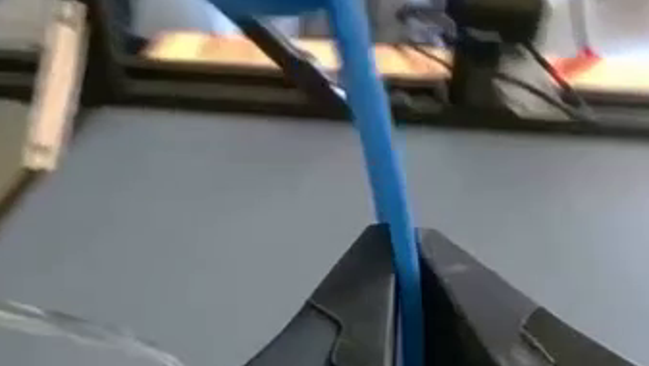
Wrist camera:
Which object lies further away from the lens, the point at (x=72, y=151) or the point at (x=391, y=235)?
The point at (x=72, y=151)

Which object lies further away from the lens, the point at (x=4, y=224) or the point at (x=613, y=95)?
The point at (x=613, y=95)

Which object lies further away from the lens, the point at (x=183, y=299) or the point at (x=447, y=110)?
The point at (x=447, y=110)

